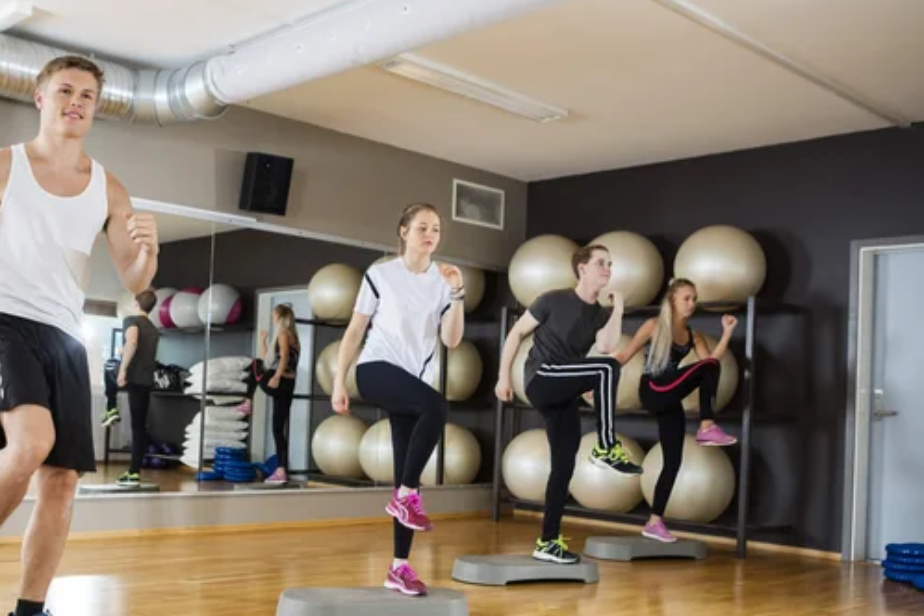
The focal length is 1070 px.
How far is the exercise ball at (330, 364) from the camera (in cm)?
673.8
